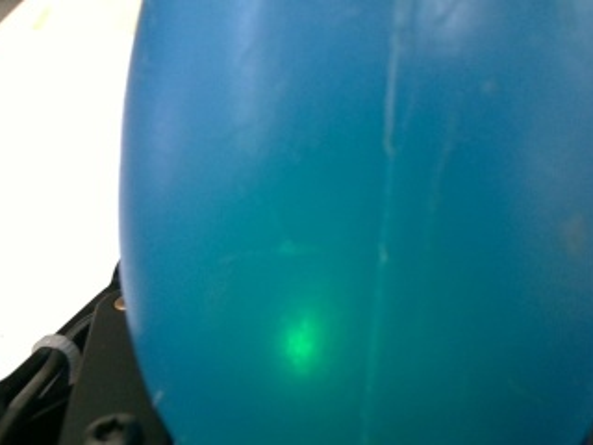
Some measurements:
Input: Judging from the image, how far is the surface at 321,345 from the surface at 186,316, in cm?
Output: 2.1 centimetres
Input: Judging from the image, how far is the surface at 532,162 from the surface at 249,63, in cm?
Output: 4.0 centimetres
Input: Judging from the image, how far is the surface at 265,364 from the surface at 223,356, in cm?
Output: 0.7 centimetres
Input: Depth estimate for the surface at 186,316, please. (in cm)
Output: 6.1 centimetres
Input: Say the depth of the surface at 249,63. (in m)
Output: 0.054 metres
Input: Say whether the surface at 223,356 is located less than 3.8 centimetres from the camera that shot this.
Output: nope
